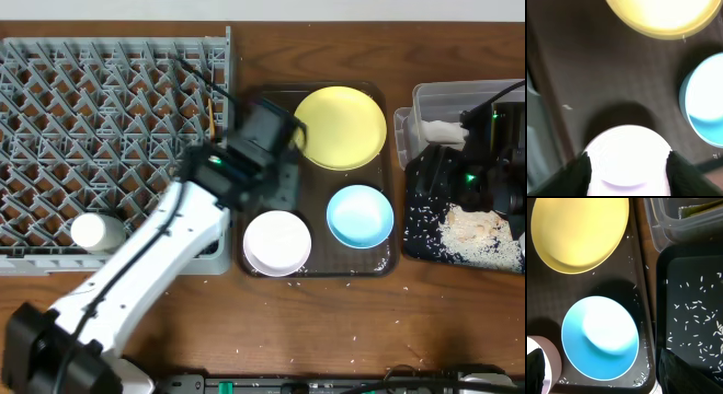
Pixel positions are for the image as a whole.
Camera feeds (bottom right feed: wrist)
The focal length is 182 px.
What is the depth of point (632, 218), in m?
0.275
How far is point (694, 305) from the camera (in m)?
0.247
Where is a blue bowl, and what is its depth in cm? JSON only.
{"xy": [601, 337], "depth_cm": 30.0}
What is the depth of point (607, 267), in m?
0.296
